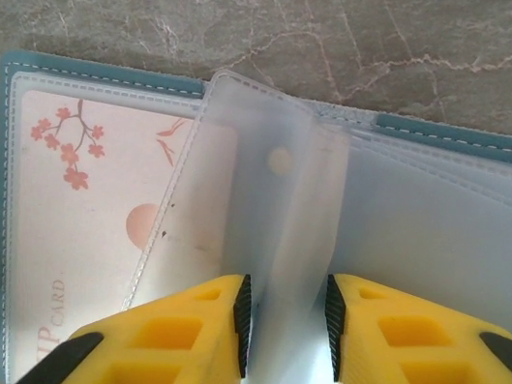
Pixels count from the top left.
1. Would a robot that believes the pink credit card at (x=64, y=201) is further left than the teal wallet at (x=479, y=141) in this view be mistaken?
No
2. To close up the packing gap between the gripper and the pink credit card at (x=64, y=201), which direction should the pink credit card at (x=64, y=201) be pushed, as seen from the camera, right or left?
Right
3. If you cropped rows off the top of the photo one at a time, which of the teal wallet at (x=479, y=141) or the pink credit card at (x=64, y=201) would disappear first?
The teal wallet
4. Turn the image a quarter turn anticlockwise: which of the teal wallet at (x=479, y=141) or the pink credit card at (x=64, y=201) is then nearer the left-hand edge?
The teal wallet
